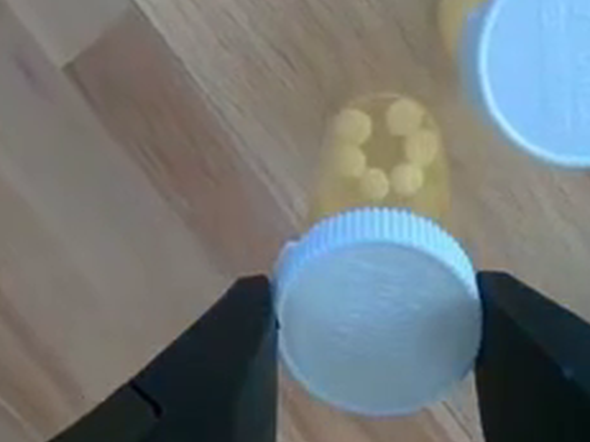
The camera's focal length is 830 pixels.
- Work out how much farther the spot at 430,93 lies from the camera than the yellow bottle seen at 376,312 does. Give it in inches. Roughly is fine.
- By about 2 inches.
- Check if the spot at 397,3 is closer to camera than the spot at 85,180.
- Yes.
- please estimate depth for the spot at 52,1
Give it in inches. Roughly is fine.
- The spot at 52,1 sits about 12 inches away.
- The spot at 581,195 — depth in inches? Roughly is fine.
- The spot at 581,195 sits about 6 inches away.
- camera to the spot at 412,328 longer than camera to the spot at 162,93?
- No.
